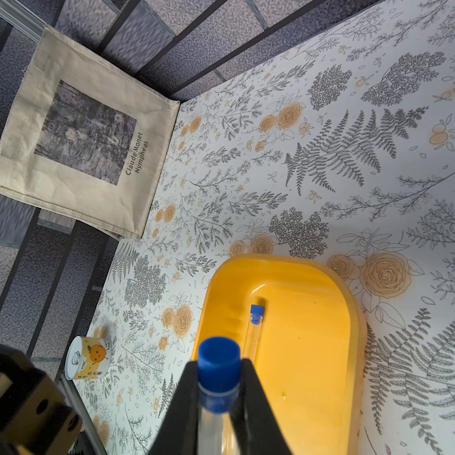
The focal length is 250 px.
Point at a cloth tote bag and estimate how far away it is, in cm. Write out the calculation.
Pixel: (83, 138)
Edge pixels: (60, 214), (115, 67)
Size in pixels = sqrt((115 - 60)^2 + (214 - 67)^2) = 157 px
Actual size ≈ 34.6 cm
Distance = focal length * actual size / size in pixels = 250 * 34.6 / 157 = 55.1 cm
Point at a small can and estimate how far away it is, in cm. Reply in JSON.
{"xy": [88, 356], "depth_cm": 49.3}
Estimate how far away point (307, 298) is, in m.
0.275
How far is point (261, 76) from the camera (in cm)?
46.3
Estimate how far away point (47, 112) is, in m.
0.515
